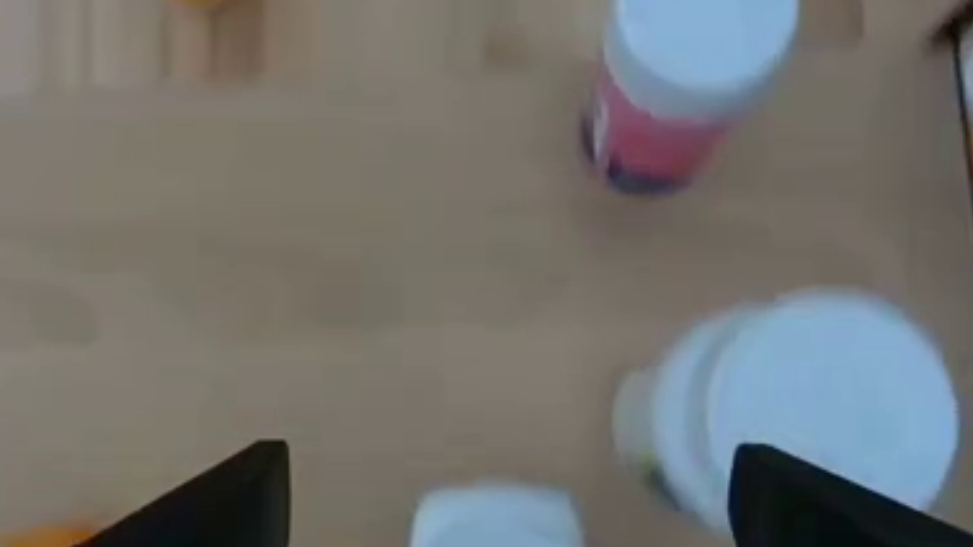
If the camera had to face away from the pink bottle at (690, 39), which way would it rotate, left or right?
a) right b) left
-> b) left
If someone said the camera shows the bigger white bottle at (793, 401) on the gripper's left, would you agree or disagree?
a) agree b) disagree
-> b) disagree
Suppose the planner mirrors the frame horizontally. Which side, right or left, holds the pink bottle at (690, 39)?
a) right b) left
-> b) left
